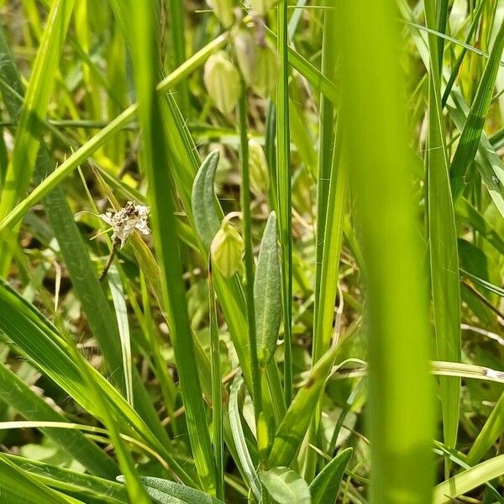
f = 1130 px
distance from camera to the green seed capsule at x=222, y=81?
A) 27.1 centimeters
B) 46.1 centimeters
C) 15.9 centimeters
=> C)
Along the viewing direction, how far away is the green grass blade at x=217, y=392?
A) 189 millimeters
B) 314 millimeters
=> A)
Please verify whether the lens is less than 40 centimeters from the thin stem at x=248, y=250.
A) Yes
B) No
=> A)
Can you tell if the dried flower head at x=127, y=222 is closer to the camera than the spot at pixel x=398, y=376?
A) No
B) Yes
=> A)
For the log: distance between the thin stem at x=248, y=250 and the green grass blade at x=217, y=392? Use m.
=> 0.028 meters
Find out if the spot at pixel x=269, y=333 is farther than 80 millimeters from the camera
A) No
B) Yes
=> B)
